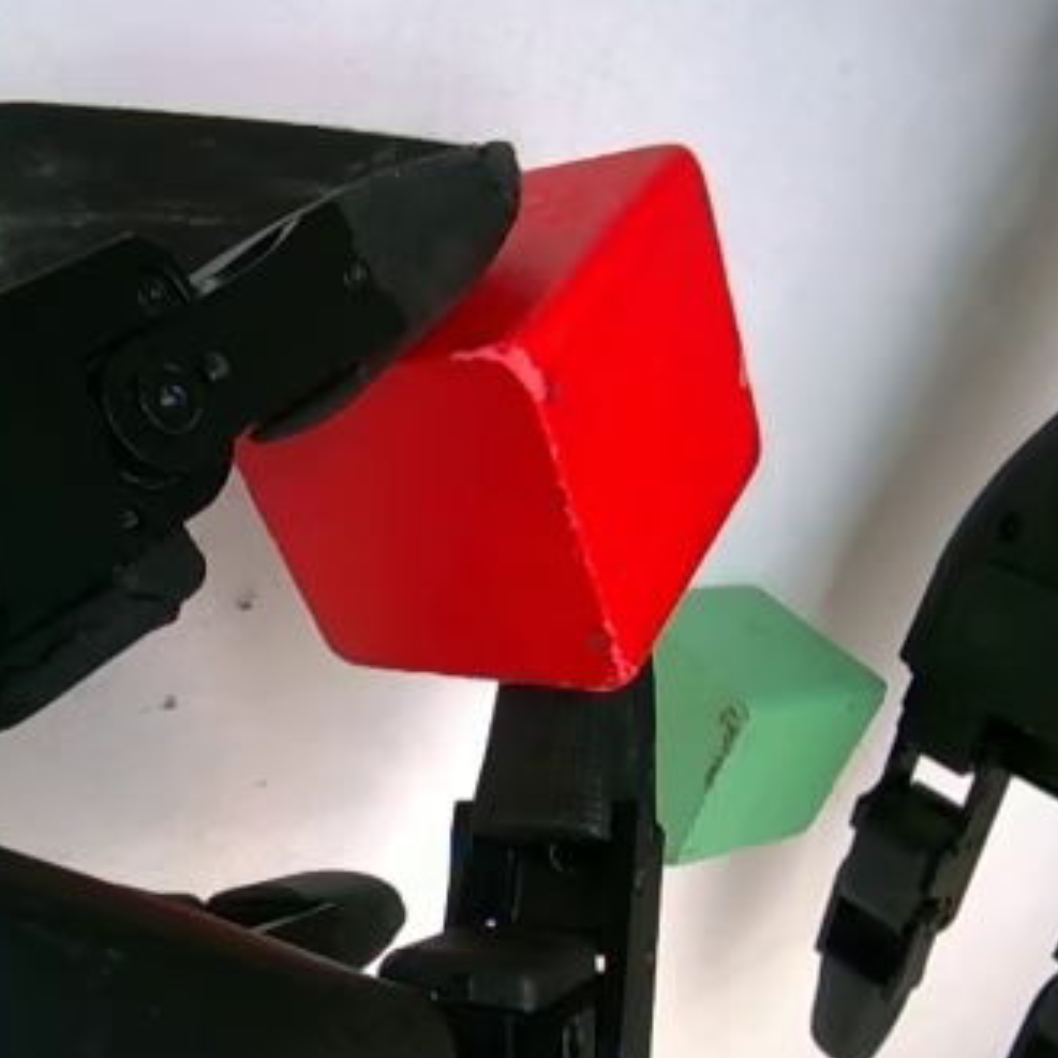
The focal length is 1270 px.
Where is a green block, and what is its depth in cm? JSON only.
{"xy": [763, 705], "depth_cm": 27.5}
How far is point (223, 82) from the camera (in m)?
0.184
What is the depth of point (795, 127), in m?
0.243
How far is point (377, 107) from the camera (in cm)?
19.9
